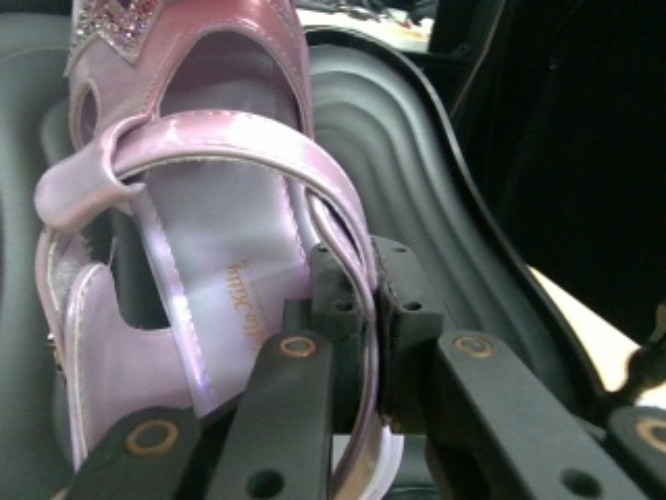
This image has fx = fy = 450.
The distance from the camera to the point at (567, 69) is 134.0cm.
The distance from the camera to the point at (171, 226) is 11.4cm.
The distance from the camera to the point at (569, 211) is 135.1cm.
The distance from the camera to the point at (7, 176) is 17.4cm.
